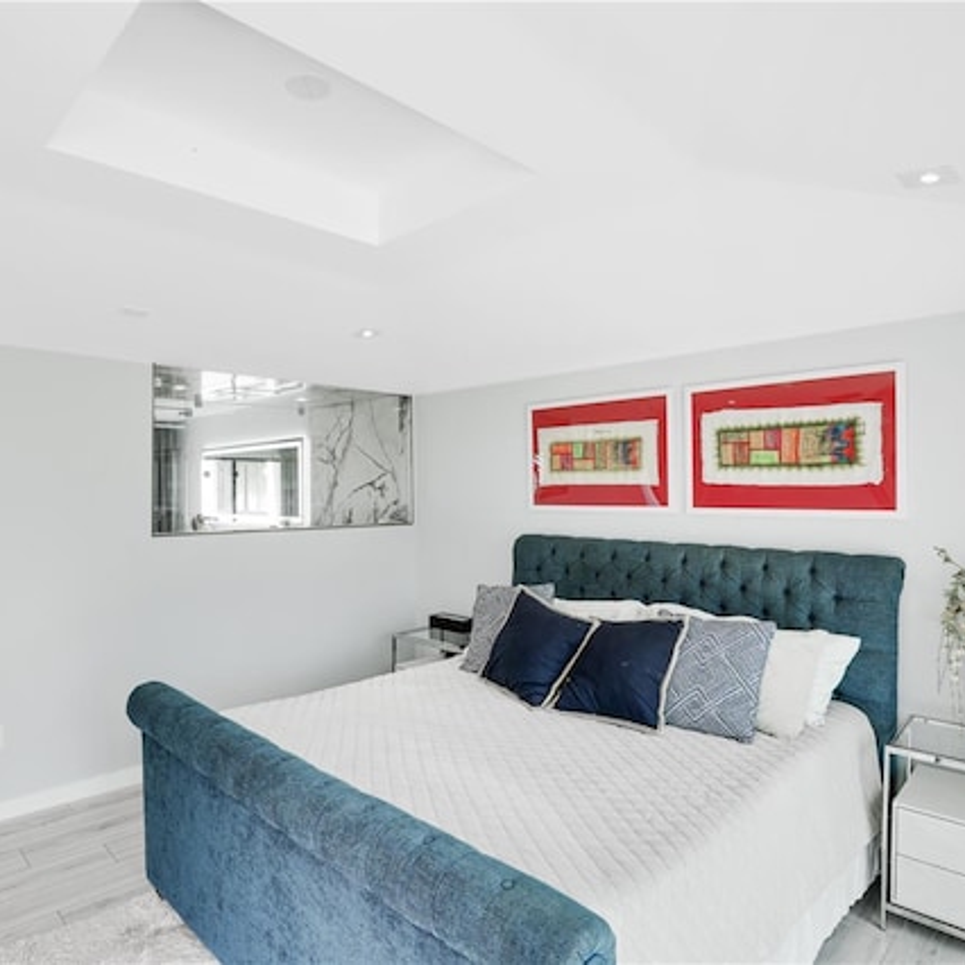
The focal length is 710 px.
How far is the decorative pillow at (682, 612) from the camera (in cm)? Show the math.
Edges: (647, 613), (717, 616)
Actual span ≈ 31.2 cm
Span in pixels = √((717 - 647)² + (616 - 613)²) = 70 px
Depth = focal length × actual span / span in pixels = 710 × 31.2 / 70 = 316.5 cm
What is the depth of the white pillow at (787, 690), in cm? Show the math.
Edges: (796, 630), (778, 737)
Actual span ≈ 39.6 cm
Span in pixels = √((796 - 778)² + (737 - 630)²) = 109 px
Depth = focal length × actual span / span in pixels = 710 × 39.6 / 109 = 257.9 cm
